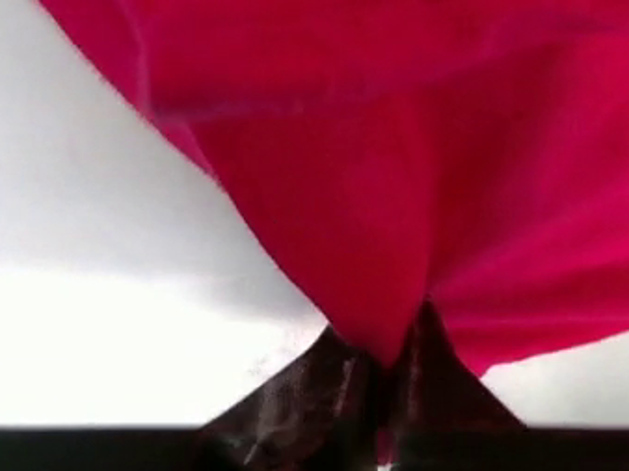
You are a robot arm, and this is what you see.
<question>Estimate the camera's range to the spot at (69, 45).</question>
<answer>Around 4.3 inches.</answer>
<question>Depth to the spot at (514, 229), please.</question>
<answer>Around 5.0 inches.</answer>
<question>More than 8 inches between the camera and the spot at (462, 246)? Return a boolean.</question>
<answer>False</answer>
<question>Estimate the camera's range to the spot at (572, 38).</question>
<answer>Around 4.1 inches.</answer>
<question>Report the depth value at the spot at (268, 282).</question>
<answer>Around 6.2 inches.</answer>
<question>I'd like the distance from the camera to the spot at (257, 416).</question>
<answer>Around 3.4 inches.</answer>
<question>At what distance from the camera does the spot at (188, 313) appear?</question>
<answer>Around 6.6 inches.</answer>
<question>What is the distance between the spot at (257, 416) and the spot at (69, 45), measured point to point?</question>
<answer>Around 2.4 inches.</answer>
